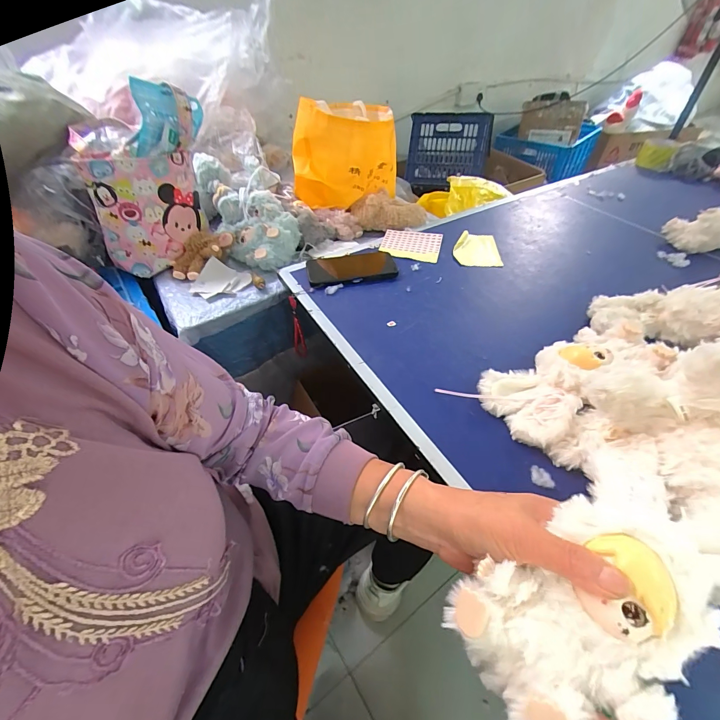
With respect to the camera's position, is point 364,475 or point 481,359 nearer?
point 364,475

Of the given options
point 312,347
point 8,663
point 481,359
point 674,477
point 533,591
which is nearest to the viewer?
point 8,663

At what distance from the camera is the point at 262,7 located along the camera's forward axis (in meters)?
0.814

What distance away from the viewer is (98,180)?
0.574 meters

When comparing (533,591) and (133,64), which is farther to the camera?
(133,64)

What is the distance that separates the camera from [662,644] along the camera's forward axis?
19.9 cm

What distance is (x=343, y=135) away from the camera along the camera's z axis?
2.163ft

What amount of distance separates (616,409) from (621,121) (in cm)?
257.0

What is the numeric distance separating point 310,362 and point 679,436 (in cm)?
63.2

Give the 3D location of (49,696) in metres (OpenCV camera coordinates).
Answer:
(-0.152, 0.165, 0.170)

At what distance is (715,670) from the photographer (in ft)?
0.856

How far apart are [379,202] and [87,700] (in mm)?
788

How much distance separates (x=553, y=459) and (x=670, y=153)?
1106mm

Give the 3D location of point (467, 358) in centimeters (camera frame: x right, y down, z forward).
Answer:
(15.6, -0.2, 50.3)

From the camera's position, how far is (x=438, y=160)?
148.6 cm

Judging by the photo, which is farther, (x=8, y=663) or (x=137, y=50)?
(x=137, y=50)

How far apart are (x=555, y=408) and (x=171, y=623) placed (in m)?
0.411

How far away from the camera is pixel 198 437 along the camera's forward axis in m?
0.280

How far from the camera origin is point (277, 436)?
0.356m

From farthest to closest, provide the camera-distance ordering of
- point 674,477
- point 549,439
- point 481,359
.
point 481,359
point 549,439
point 674,477

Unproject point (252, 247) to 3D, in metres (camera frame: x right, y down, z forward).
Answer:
(-0.216, -0.226, 0.695)

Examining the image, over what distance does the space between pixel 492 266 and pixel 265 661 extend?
66.9 cm

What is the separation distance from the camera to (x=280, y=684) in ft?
0.967
